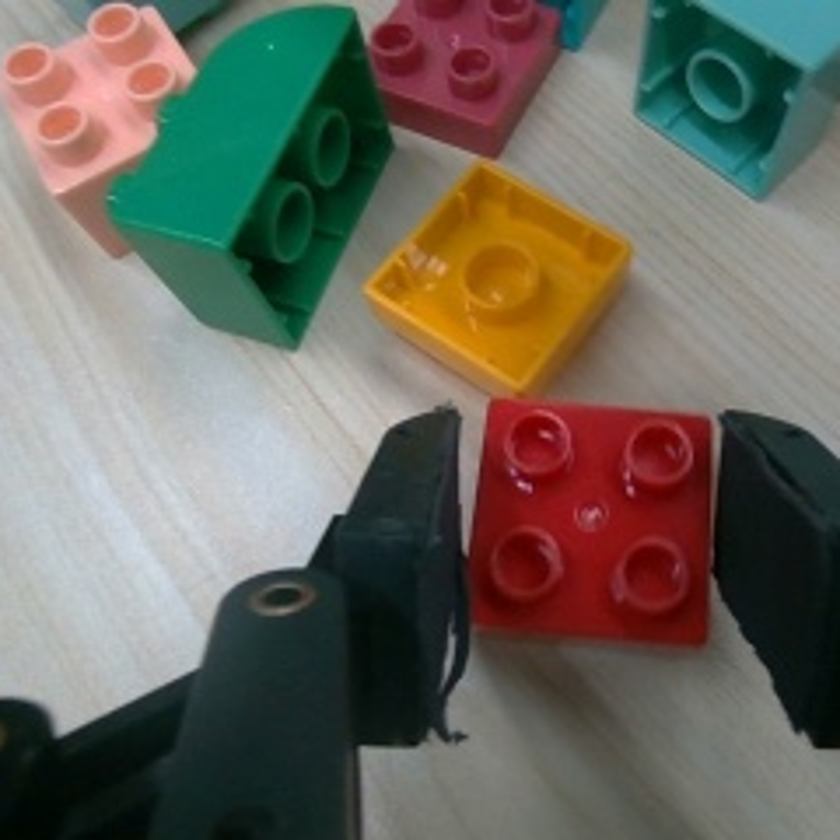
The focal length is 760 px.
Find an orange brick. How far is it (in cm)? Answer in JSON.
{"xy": [495, 285], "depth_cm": 12.8}
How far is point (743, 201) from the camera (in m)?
0.141
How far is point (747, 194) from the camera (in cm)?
14.2
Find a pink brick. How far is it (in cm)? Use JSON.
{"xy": [467, 54], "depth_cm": 14.1}
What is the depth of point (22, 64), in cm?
13.1
